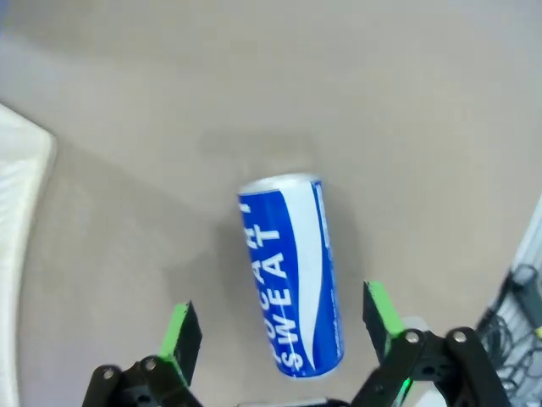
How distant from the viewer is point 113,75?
168mm

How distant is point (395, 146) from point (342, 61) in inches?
2.67

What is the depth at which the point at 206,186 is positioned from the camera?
0.18 metres

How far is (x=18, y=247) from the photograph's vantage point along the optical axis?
6.56 inches

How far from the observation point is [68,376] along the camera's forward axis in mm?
182

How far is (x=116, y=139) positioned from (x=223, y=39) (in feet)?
0.30

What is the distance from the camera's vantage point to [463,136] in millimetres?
200

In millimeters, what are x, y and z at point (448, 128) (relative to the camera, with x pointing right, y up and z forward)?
(138, 62, 198)

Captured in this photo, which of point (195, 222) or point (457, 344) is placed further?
point (195, 222)

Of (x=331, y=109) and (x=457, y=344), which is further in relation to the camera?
(x=331, y=109)

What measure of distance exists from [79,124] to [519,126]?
1.169 ft

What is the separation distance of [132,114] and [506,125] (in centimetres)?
29.7

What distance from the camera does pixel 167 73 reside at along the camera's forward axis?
17.2cm

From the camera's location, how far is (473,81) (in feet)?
0.64

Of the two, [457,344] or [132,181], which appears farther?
[132,181]

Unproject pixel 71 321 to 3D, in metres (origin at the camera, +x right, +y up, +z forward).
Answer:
(-0.138, -0.079, 0.179)

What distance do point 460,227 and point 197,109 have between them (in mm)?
211

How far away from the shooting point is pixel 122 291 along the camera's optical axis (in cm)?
18.2

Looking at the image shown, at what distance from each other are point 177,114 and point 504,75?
10.87 inches

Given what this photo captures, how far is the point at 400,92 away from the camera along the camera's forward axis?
19.1 centimetres

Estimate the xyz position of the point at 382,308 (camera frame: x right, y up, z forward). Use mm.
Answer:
(47, -40, 114)
